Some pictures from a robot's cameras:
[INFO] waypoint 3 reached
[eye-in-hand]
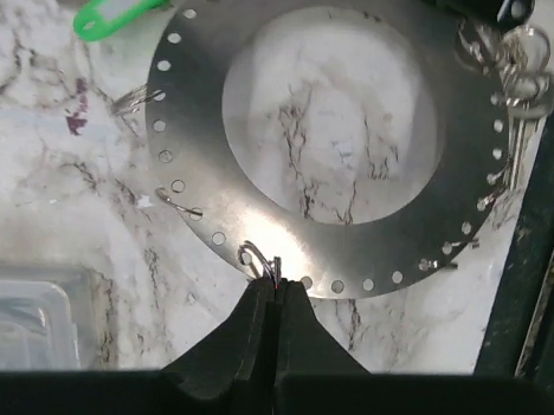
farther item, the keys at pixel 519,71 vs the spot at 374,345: the spot at 374,345
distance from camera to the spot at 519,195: 211 millimetres
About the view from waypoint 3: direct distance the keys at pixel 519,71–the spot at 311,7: 94 millimetres
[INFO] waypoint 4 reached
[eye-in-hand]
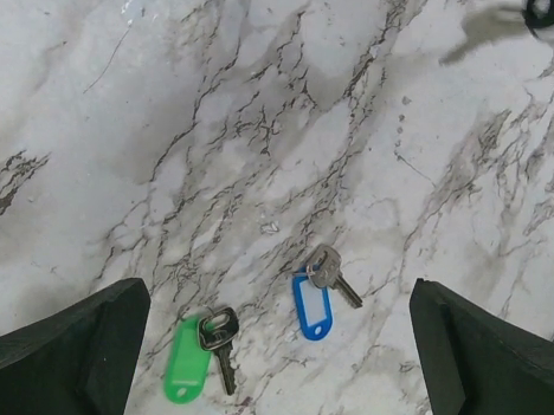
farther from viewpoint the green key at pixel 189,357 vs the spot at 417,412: the spot at 417,412
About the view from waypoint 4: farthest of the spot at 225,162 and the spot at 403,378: the spot at 403,378
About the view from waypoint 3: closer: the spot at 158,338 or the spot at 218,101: the spot at 218,101
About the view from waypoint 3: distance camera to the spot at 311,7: 198 millimetres
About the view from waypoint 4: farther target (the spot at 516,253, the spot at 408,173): the spot at 516,253
